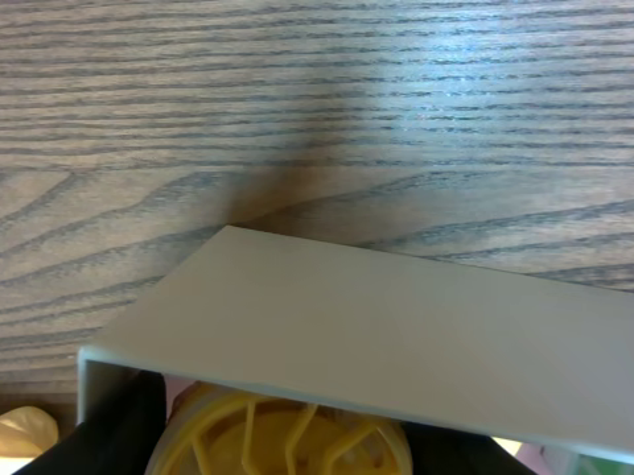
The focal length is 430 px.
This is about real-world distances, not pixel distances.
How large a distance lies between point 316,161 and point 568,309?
0.089m

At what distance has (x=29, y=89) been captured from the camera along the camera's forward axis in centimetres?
15.1

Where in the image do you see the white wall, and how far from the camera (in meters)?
[418,329], 0.095 meters

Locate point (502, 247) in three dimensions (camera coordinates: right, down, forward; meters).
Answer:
(0.064, 0.003, 0.153)

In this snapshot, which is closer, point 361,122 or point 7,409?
point 361,122

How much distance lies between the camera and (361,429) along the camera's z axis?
0.074 metres

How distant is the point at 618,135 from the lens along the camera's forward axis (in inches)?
5.60

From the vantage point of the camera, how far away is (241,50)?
143mm

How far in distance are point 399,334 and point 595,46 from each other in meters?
0.114

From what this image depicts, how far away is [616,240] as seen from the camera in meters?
0.150

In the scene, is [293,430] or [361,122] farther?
[361,122]

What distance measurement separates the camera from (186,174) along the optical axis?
154mm

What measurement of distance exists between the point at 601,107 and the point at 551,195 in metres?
0.030

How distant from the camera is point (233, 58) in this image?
0.144 metres

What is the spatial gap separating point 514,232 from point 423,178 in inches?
1.43

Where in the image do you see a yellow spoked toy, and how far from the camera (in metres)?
(274, 436), 0.073 metres

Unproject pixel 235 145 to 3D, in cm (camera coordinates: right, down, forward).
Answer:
(-2.9, -3.3, 15.1)

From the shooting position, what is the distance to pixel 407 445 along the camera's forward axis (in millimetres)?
77

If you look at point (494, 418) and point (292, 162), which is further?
point (292, 162)
